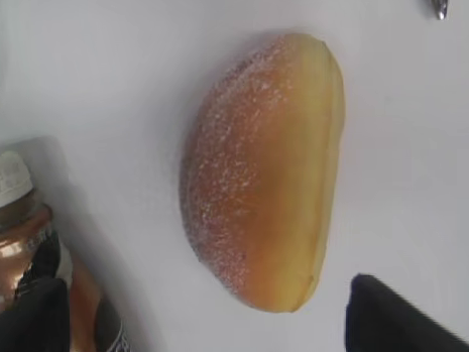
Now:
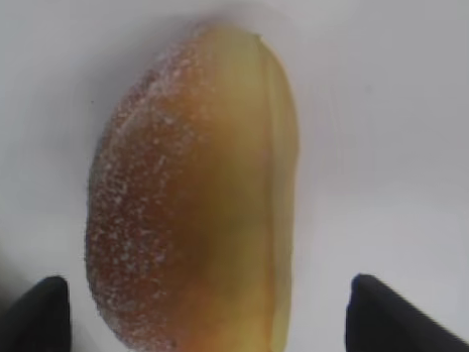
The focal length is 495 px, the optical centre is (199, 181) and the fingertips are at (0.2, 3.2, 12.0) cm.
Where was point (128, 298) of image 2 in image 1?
[218, 213]
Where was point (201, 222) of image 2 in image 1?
[279, 158]
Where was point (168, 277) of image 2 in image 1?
[249, 199]
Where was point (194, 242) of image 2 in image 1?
[272, 173]
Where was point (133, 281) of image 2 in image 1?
[224, 200]
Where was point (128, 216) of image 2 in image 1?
[228, 151]
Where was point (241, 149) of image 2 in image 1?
[311, 111]
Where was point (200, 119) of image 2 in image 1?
[285, 87]
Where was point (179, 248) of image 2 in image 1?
[260, 177]
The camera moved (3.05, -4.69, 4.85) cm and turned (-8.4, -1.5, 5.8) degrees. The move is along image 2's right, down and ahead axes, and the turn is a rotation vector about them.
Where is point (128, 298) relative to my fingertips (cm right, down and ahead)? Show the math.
Same point in image 1: (218, 213)
Lens distortion: small
With the camera's turn undone = (218, 213) rotated by (8.4, 1.5, -5.8) degrees = (231, 138)
Shift in y = 138 - 298 = -160 px
Pixels from centre = 138 - 181 = -43 px
Depth = (focal length * move down - pixels from centre * move ahead) / shift = (495 * (-4.69) - (-43) * 4.85) / (-160) = (-2321.55 - (-208.55)) / (-160) = -2113 / (-160) = 13.2 cm
Right of the camera = (x - centre x) * depth / focal length = (128 - 199) * 13.2 / 495 = -1.9 cm
Down from the camera = (y - centre y) * depth / focal length = (298 - 181) * 13.2 / 495 = 3.1 cm
From the fingertips = (right, down, depth) - fingertips = (-1.9, 3.1, 13.2) - (0.2, 3.2, 12.0) = (-2.1, -0.1, 1.2) cm
Is that point where the fingertips would close? maybe
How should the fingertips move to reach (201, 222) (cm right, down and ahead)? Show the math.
Same point in image 1: (279, 158)
Lens distortion: small
With the camera's turn undone = (279, 158) rotated by (8.4, 1.5, -5.8) degrees = (287, 75)
Shift in y = 75 - 222 = -147 px
Pixels from centre = 75 - 181 = -106 px
Depth = (focal length * move down - pixels from centre * move ahead) / shift = (495 * (-4.69) - (-106) * 4.85) / (-147) = (-2321.55 - (-514.1)) / (-147) = -1807.45 / (-147) = 12.3 cm
Right of the camera = (x - centre x) * depth / focal length = (201 - 199) * 12.3 / 495 = 0.0 cm
Down from the camera = (y - centre y) * depth / focal length = (222 - 181) * 12.3 / 495 = 1.0 cm
From the fingertips = (right, down, depth) - fingertips = (0.0, 1.0, 12.3) - (0.2, 3.2, 12.0) = (-0.2, -2.2, 0.3) cm
Is that point where the fingertips would close? no
